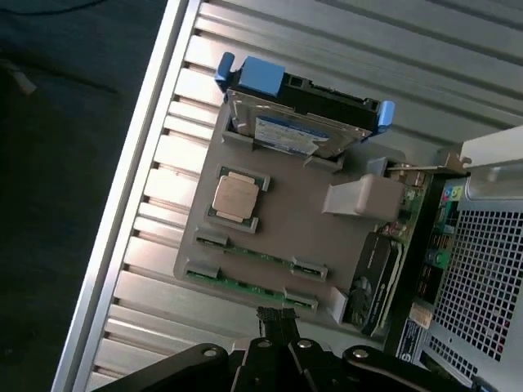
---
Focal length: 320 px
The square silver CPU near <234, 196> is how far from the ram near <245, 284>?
approximately 9.7 centimetres
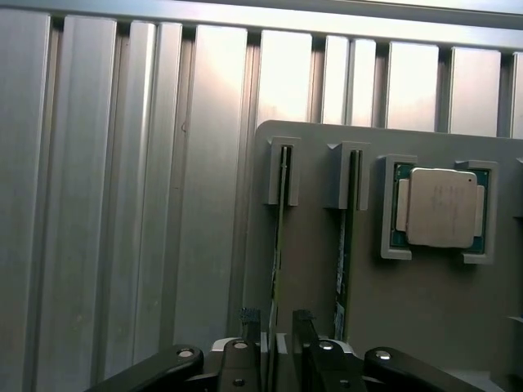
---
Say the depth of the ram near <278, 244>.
approximately 16.8 centimetres
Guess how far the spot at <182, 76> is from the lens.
approximately 19.5 centimetres
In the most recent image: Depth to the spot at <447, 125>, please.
approximately 19.8 centimetres
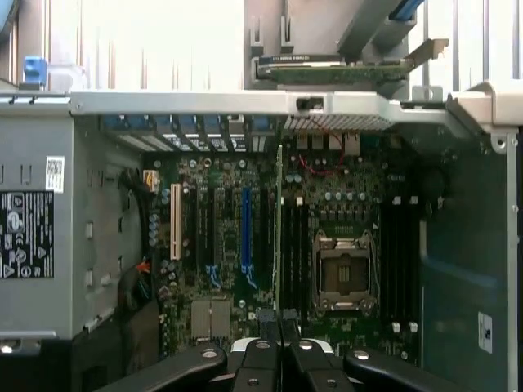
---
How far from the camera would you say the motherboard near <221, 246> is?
approximately 38.0 centimetres
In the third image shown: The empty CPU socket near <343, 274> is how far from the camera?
approximately 38.0 centimetres
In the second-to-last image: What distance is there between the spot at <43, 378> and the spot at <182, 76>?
approximately 19.8 centimetres
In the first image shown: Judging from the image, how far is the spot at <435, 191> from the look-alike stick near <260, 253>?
approximately 20.7 centimetres
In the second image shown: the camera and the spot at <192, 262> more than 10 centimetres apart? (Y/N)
Y
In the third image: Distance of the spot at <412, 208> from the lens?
approximately 38.3 centimetres
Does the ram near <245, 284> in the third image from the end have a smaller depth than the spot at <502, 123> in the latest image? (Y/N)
N
